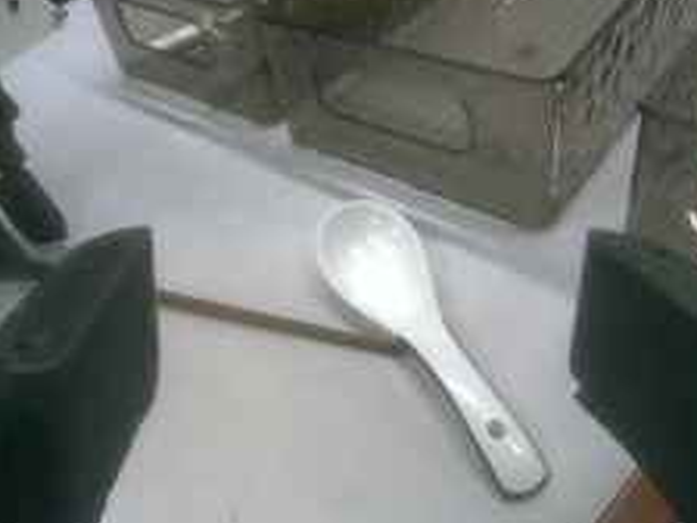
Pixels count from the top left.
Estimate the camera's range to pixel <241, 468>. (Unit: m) Roughly 0.241 m from the viewpoint.
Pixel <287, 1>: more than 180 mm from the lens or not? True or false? true
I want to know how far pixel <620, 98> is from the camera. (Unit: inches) Around 12.0 in.
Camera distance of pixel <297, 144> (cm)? Looks like 36.7 cm.
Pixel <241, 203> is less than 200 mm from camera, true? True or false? false
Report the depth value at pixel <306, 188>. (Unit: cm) Around 34.2 cm.
